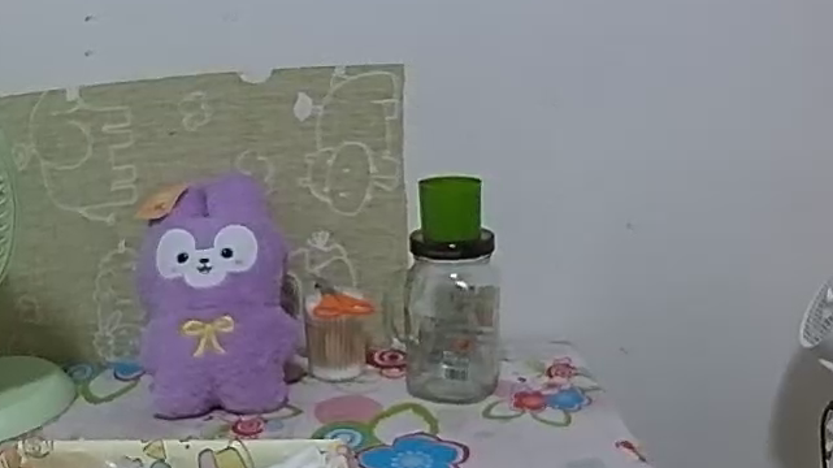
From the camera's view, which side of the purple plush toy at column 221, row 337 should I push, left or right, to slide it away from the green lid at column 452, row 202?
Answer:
Right
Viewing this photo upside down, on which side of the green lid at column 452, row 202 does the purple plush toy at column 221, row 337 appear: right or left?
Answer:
Right
